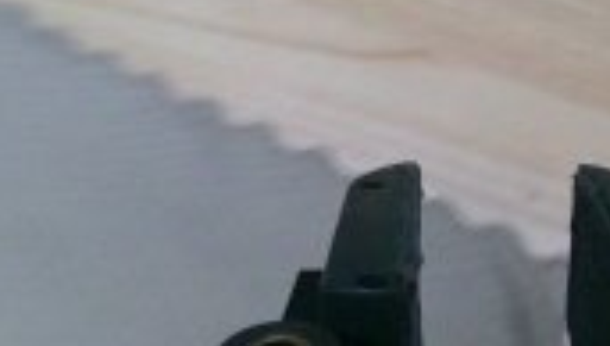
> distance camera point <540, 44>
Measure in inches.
Around 6.8in.
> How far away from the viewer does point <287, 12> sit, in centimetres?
Around 18.4cm.
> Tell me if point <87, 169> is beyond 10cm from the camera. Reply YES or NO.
YES.
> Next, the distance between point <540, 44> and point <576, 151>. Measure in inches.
Around 1.2in.
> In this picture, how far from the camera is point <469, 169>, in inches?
Around 6.2in.
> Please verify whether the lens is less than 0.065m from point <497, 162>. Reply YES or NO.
NO.
